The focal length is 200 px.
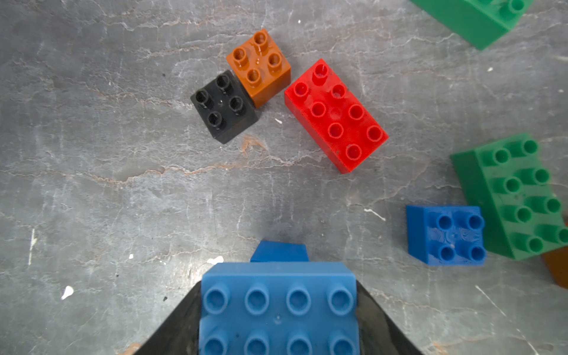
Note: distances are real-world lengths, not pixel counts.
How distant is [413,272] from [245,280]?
120 millimetres

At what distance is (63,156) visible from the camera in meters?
0.156

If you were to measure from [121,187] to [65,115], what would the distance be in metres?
0.072

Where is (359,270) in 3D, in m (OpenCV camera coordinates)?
(0.056, 0.060, 0.137)

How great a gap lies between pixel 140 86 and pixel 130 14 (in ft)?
0.185

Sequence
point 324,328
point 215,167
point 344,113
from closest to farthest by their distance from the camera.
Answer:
point 324,328
point 344,113
point 215,167

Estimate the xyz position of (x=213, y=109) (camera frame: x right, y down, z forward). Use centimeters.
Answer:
(-4.2, -4.2, 13.1)

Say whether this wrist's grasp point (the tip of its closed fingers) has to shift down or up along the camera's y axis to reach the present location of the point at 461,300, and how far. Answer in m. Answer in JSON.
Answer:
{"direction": "down", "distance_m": 0.026}

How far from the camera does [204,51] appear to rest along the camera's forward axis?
152 millimetres

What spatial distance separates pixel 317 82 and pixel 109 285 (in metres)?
0.201

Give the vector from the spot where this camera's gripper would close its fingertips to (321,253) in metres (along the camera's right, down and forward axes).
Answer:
(0.030, -0.001, 0.044)

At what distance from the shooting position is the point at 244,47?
13.0 centimetres

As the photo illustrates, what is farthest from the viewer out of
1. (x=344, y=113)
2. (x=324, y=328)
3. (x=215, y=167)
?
(x=215, y=167)

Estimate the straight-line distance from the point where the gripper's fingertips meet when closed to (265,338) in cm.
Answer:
2.2

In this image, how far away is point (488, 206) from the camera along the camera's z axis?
11.9 cm

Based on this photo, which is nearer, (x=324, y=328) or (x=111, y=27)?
(x=324, y=328)

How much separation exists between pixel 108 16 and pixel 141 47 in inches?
1.52

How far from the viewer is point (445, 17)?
5.41 inches

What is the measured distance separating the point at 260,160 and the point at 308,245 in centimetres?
6.6

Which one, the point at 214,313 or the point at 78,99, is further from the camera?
the point at 78,99

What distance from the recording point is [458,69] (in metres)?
0.139

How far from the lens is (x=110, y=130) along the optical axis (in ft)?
0.506

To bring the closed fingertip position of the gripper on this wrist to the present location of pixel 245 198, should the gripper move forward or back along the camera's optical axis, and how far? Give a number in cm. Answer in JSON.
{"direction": "forward", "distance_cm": 4.9}

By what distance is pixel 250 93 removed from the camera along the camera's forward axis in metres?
0.128

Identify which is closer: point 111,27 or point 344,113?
point 344,113

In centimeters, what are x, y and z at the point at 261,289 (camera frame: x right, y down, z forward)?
(-0.6, 4.1, 7.7)

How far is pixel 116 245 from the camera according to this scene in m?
0.149
